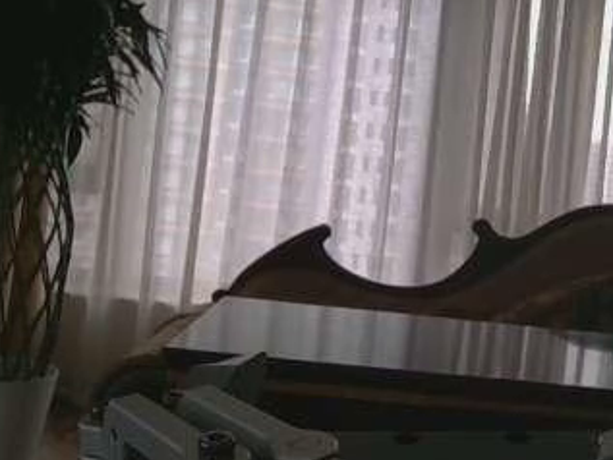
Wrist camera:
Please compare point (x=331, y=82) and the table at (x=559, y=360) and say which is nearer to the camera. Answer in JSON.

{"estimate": "table at (x=559, y=360)"}

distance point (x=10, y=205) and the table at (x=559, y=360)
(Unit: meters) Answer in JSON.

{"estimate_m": 1.96}

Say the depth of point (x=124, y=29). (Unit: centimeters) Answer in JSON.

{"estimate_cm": 259}

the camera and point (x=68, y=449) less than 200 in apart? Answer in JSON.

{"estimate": true}

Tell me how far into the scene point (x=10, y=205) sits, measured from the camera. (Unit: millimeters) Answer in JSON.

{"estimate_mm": 2527}

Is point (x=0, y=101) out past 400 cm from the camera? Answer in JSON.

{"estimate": false}

